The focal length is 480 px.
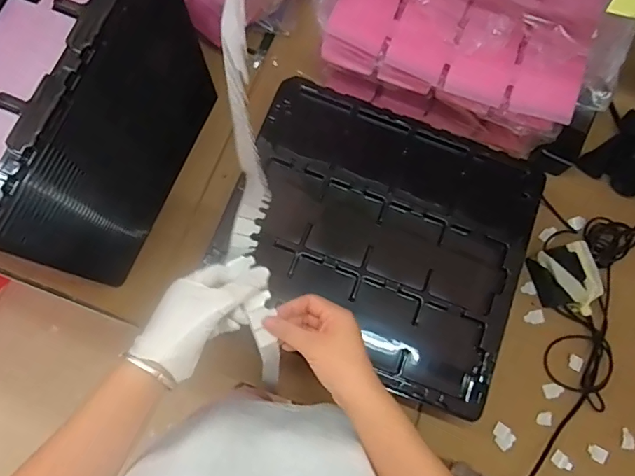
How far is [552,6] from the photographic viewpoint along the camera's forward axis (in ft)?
1.99

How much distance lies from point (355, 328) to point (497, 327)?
210mm

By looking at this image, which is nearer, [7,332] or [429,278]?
[429,278]

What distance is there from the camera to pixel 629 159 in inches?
27.82

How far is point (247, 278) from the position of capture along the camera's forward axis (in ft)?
1.59

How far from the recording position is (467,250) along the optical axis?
600mm

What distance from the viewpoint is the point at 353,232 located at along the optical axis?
602mm

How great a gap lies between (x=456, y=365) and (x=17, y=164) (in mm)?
499

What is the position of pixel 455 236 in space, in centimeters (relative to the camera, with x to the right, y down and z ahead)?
(17.5, -0.1, 60.5)

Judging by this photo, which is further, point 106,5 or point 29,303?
point 29,303

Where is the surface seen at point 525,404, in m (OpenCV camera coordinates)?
(0.284, 0.228, 0.651)

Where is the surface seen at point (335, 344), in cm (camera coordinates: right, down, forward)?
(1.7, 10.2, 45.4)

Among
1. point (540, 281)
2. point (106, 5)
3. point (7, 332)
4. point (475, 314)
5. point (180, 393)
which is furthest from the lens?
point (7, 332)

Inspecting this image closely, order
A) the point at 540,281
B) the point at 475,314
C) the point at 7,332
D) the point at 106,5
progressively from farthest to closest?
the point at 7,332
the point at 540,281
the point at 475,314
the point at 106,5

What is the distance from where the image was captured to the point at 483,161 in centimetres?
62.0

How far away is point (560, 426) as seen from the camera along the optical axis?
631 millimetres

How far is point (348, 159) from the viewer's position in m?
0.62

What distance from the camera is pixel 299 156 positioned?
2.027ft

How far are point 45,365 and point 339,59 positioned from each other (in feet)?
4.16

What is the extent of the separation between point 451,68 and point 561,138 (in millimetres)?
226

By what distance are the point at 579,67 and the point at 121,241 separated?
0.60 m

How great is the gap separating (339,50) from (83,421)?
503 millimetres

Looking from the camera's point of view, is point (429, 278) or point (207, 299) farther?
point (429, 278)
